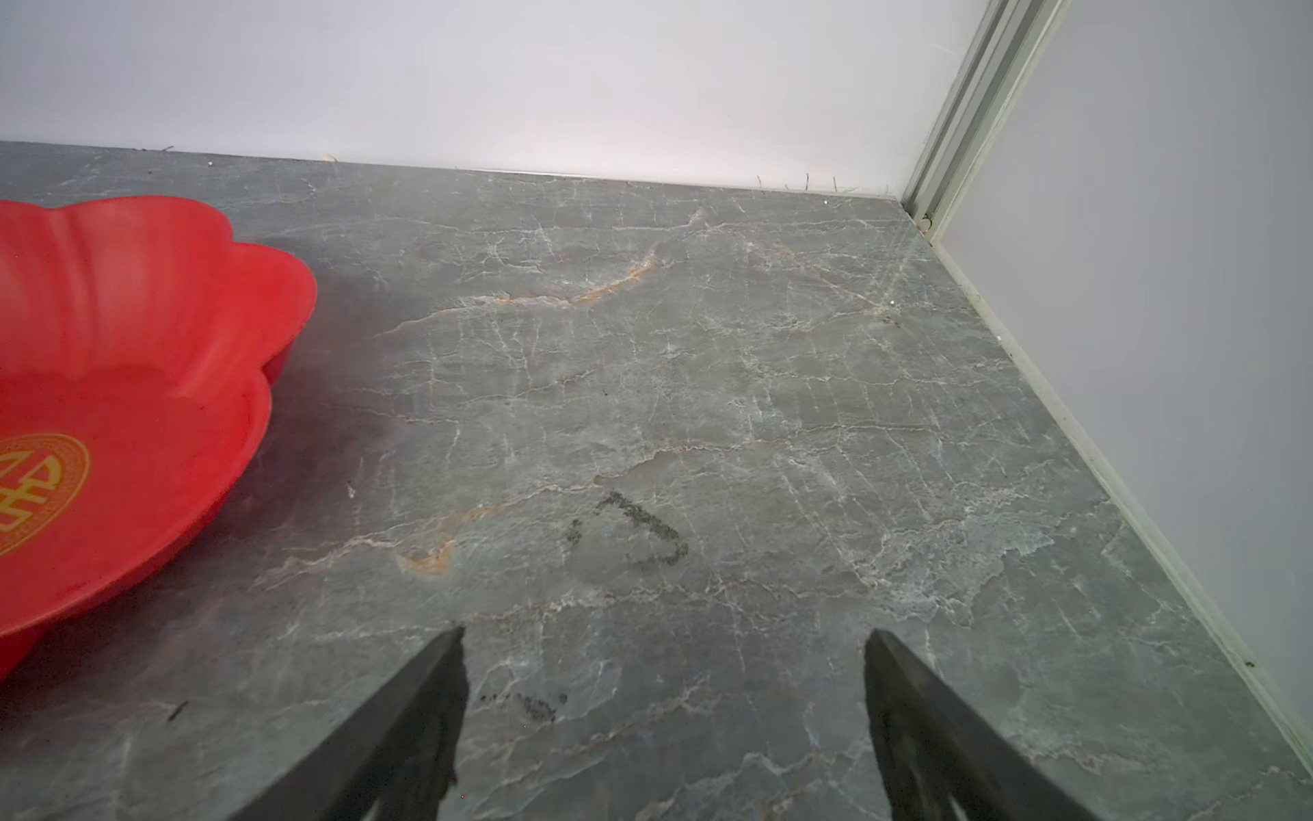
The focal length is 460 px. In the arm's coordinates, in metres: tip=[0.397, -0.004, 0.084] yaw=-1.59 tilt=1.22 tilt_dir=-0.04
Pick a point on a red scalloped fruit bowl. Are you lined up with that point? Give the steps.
Red scalloped fruit bowl: at (152, 317)
Where the gripper would land if lowered vertically: (645, 728)
Offset right in the image ≈ -0.238 m
Offset up in the image ≈ 0.149 m
Image right, in the arm's axes = (cos(yaw), sin(yaw)) = (cos(-1.59), sin(-1.59)) = (-0.019, -1.000)
Image up, in the arm's axes = (-sin(yaw), cos(yaw)) = (1.000, -0.019)
Move = offset right × image right + offset up × image up = -0.238 × (-0.019, -1.000) + 0.149 × (1.000, -0.019) = (0.154, 0.235) m
New position = tip + move = (0.397, -0.004) + (0.154, 0.235) = (0.551, 0.231) m
Distance to move = √(0.154² + 0.235²) = 0.281 m
Lined up (within 0.02 m)? 0.281 ≥ 0.02, so no
